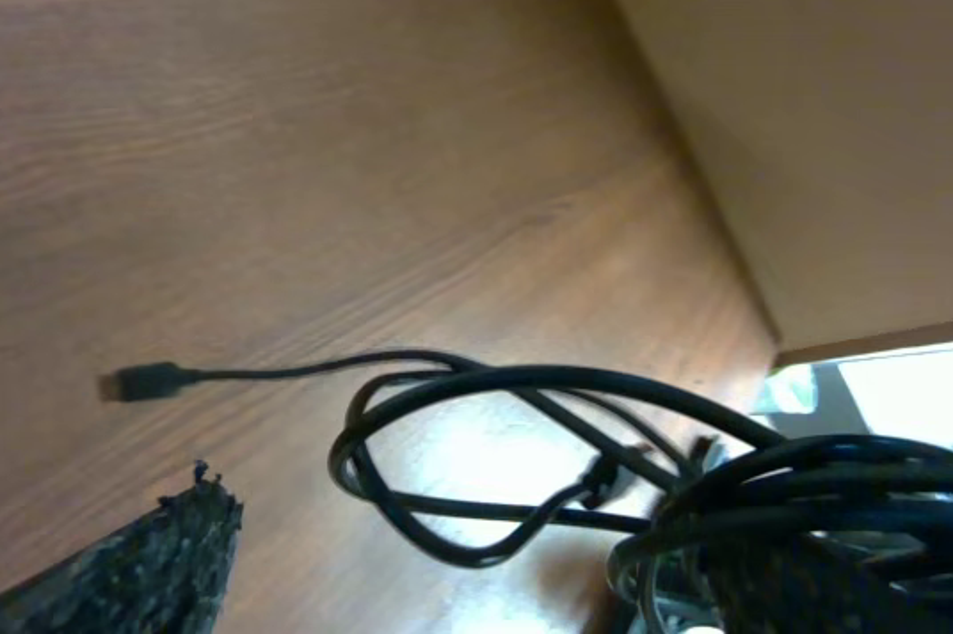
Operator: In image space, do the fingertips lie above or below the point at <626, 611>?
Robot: Above.
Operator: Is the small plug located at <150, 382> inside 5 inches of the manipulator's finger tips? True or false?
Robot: False.
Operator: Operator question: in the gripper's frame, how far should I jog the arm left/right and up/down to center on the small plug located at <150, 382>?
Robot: Left by 7.1 inches, down by 3.9 inches.
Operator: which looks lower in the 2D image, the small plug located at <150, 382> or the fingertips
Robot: The fingertips.
